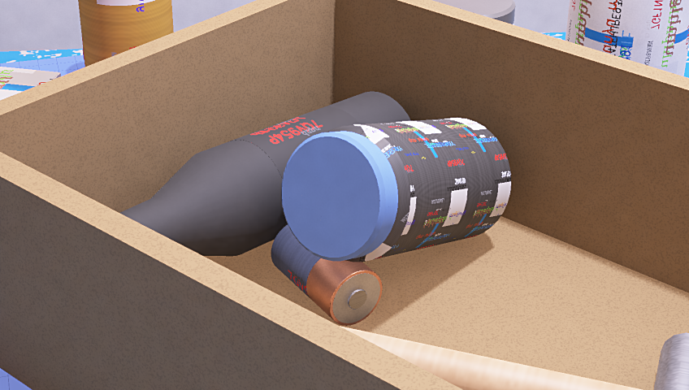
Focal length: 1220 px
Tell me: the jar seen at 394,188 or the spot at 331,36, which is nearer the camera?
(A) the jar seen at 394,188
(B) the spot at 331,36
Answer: A
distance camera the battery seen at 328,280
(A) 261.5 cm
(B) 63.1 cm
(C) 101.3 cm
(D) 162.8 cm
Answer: B
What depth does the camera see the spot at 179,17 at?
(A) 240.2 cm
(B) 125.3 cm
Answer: B
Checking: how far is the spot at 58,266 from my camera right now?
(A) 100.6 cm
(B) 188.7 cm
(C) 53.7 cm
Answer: C
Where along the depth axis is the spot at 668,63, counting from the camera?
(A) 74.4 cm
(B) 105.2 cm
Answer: A
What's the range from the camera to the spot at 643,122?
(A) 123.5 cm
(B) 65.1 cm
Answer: B
